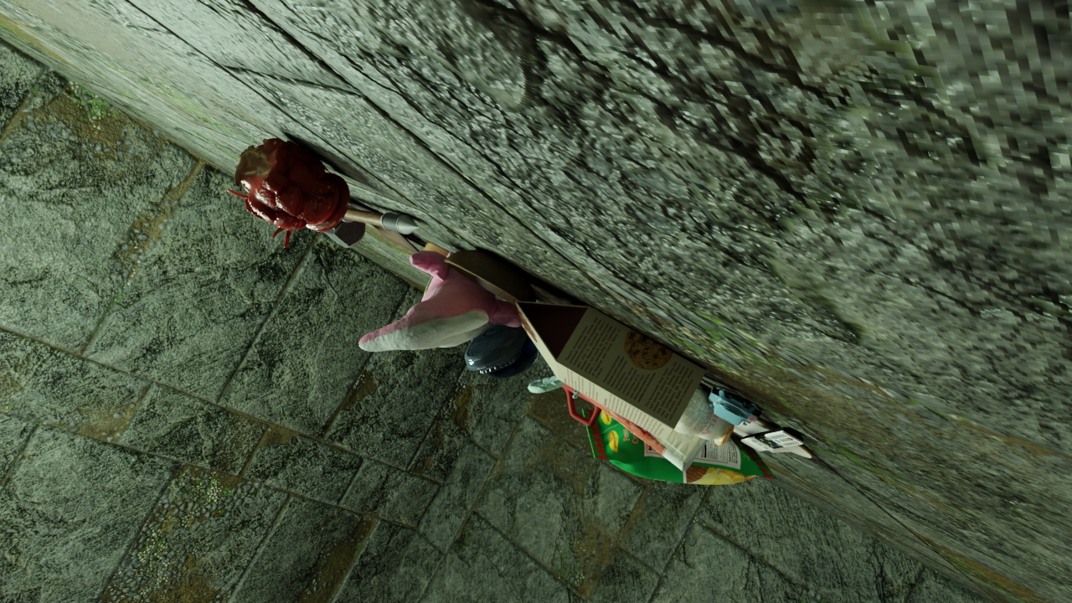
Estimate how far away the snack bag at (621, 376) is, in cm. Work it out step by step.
Opposite edges: (517, 306), (687, 406)
Real size: about 21.5 cm
Size in pixels = sqrt((687 - 517)^2 + (406 - 306)^2) = 197 px
Focal length: about 770 px
Distance = focal length * real size / size in pixels = 770 * 21.5 / 197 = 84.0 cm
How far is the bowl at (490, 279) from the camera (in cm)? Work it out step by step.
Opposite edges: (458, 251), (535, 300)
Real size: about 10.4 cm
Size in pixels = sqrt((535 - 458)^2 + (300 - 251)^2) = 91 px
Distance = focal length * real size / size in pixels = 770 * 10.4 / 91 = 88.0 cm
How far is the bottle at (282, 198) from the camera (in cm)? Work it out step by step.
Opposite edges: (248, 147), (331, 229)
Real size: about 12.8 cm
Size in pixels = sqrt((331 - 248)^2 + (229 - 147)^2) = 117 px
Distance = focal length * real size / size in pixels = 770 * 12.8 / 117 = 84.2 cm
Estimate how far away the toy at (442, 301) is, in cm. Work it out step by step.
Opposite edges: (358, 344), (520, 319)
Real size: about 20.3 cm
Size in pixels = sqrt((520 - 358)^2 + (344 - 319)^2) = 164 px
Distance = focal length * real size / size in pixels = 770 * 20.3 / 164 = 95.3 cm
